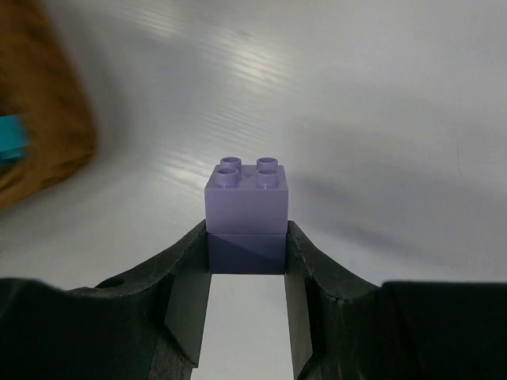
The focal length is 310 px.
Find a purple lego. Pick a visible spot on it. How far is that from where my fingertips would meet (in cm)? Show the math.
Where the fingertips would meet: at (248, 226), depth ~ 14.9 cm
Purple lego: at (245, 195), depth ~ 11.8 cm
Forward = object depth - fingertip depth = 11.8 - 14.9 = -3.1 cm
Right of the fingertips ~ 0.0 cm
Down from the fingertips ~ -1.6 cm
Distance = sqrt(forward**2 + right**2 + down**2) = sqrt((-3.1)**2 + 0.0**2 + (-1.6)**2) = 3.5 cm
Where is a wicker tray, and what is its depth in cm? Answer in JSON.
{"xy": [40, 87], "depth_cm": 20.2}
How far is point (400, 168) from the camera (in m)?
0.20
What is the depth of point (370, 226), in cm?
21.5
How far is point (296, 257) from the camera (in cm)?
9.8
